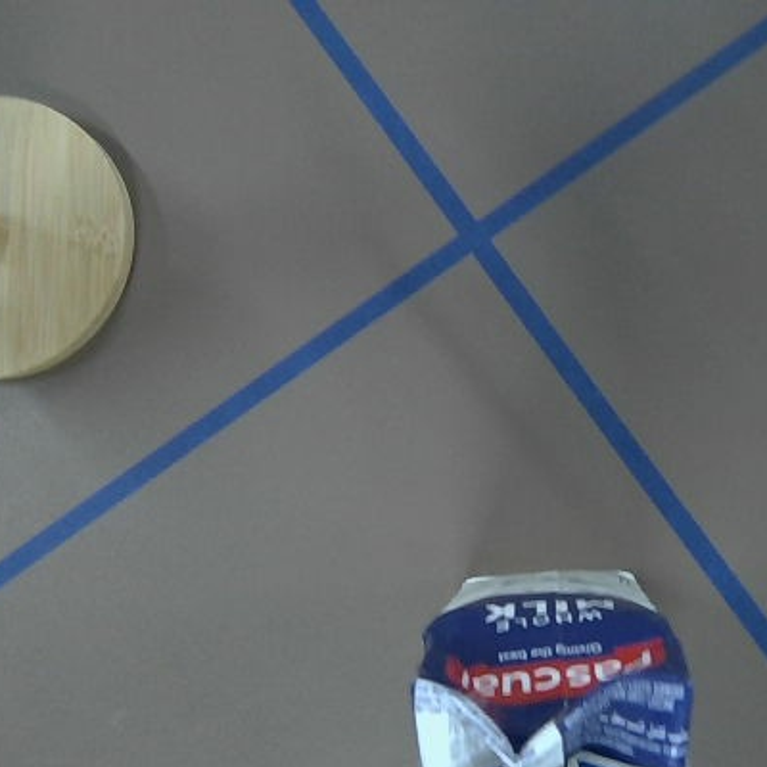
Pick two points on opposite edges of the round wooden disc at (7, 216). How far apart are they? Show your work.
True span ≈ 12.4 cm
Edge pixels: (7, 98), (7, 376)
Apparent span = 376 − 98 = 278 px
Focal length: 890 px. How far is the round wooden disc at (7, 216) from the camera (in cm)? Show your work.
Distance from the camera = focal length × true span ÷ apparent span = 890 × 12.4 ÷ 278 = 39.7 cm
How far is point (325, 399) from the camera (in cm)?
39.3
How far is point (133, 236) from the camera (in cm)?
39.5
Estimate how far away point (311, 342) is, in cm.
39.5
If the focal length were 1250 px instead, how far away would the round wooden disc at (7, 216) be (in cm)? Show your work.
Distance from the camera = focal length × true span ÷ apparent span = 1250 × 12.4 ÷ 278 = 55.8 cm
